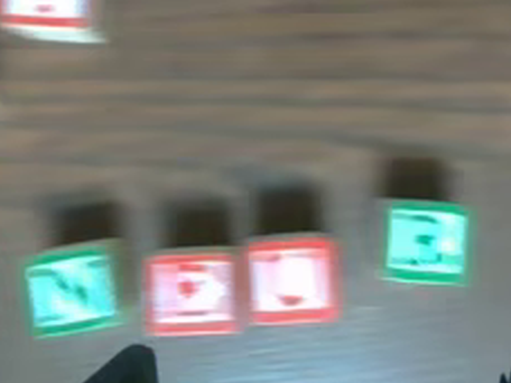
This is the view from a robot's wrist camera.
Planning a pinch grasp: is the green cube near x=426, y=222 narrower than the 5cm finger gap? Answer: yes
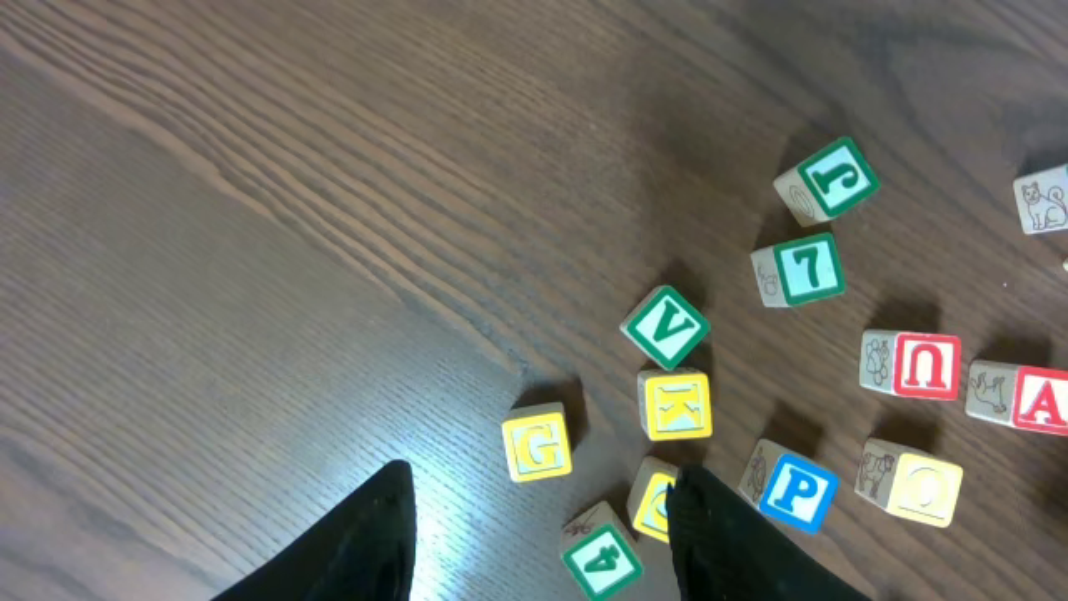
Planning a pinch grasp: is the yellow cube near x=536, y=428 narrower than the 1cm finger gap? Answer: no
